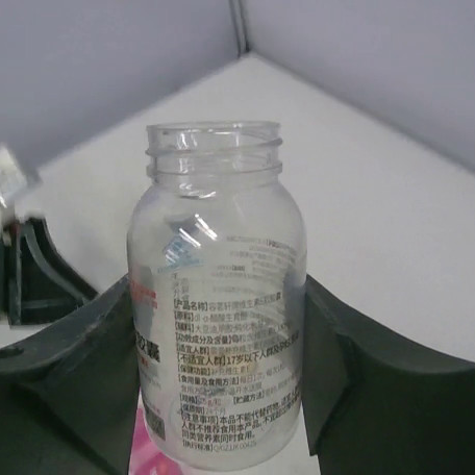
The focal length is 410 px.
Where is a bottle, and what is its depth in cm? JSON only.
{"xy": [216, 240], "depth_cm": 9.5}
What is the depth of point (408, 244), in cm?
52.7
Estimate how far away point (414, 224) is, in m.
0.544
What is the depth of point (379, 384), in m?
0.064
